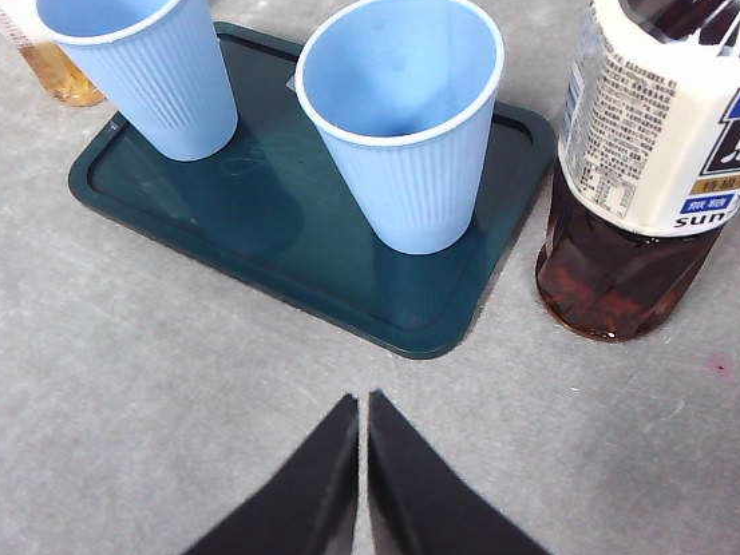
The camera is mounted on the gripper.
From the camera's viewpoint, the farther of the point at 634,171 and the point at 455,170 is the point at 455,170.
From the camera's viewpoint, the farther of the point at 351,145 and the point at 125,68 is the point at 125,68.
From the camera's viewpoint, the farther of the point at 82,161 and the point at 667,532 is the point at 82,161.
